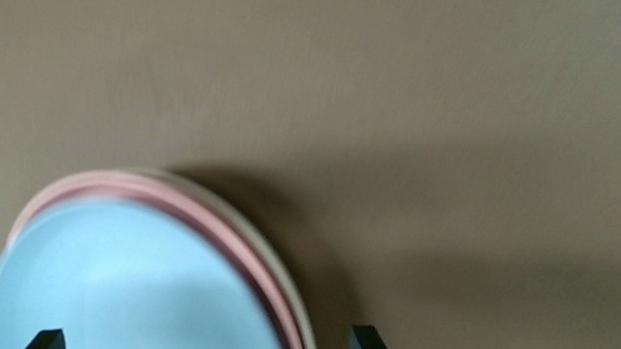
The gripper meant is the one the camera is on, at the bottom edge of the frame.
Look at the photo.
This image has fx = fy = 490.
Question: Given the gripper's current pointing direction, how far ahead of the fingertips is the beige plate near (308, 332), in inches?
Answer: 2.5

Question: How much distance separates the camera from the pink plate near (126, 187), in inches?
Answer: 9.4

Question: How far must I push the gripper forward so the fingertips line up with the blue plate near (139, 334), in inches?
Answer: 4.0

Question: Looking at the image, does the pink plate near (126, 187) sit to the right of the end effector? Yes or no?
Answer: no

Question: Follow the gripper's pointing line: does it get within 0.9 in of the beige plate near (308, 332)? Yes or no?
Answer: no

